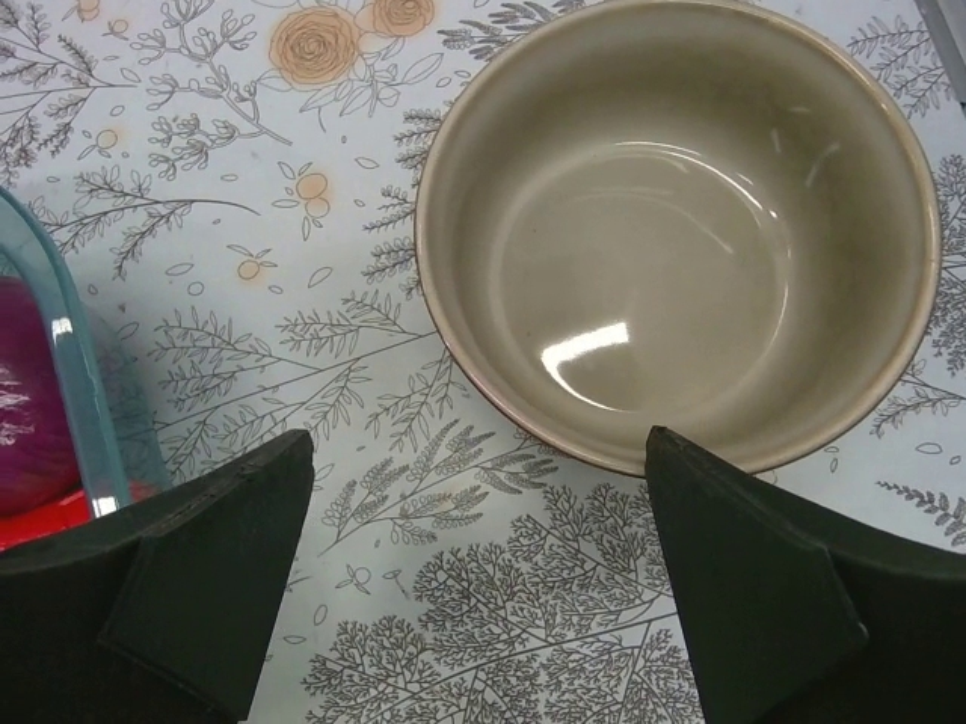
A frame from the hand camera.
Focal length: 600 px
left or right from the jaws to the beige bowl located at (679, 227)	right
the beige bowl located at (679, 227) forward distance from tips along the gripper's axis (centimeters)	9.2
